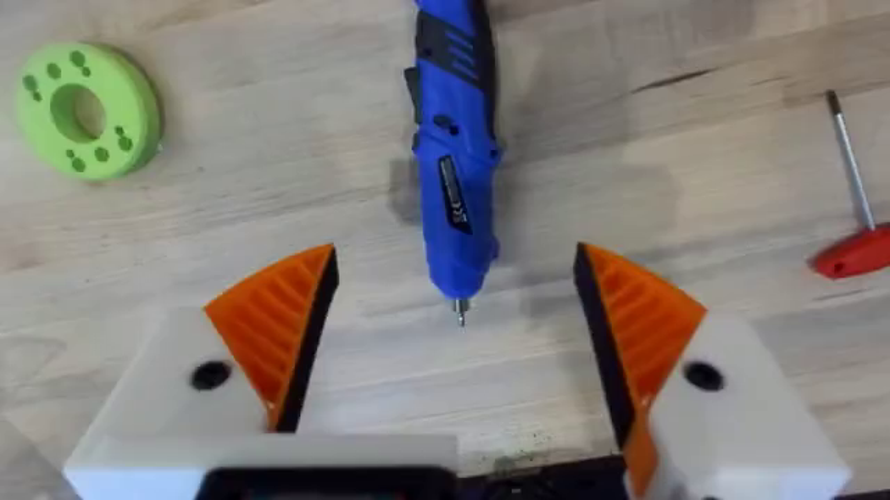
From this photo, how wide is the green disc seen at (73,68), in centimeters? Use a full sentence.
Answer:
The width of the green disc seen at (73,68) is 8.9 cm.
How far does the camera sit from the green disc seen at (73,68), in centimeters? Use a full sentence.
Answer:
Relative to the camera, the green disc seen at (73,68) sits at a depth of 32.3 cm.
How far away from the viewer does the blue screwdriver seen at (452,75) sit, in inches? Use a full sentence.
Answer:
From the lens, the blue screwdriver seen at (452,75) is about 11.8 in away.
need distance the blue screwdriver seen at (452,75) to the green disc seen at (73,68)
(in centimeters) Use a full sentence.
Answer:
The estimated distance from the green disc seen at (73,68) to the blue screwdriver seen at (452,75) is 24.3 cm.
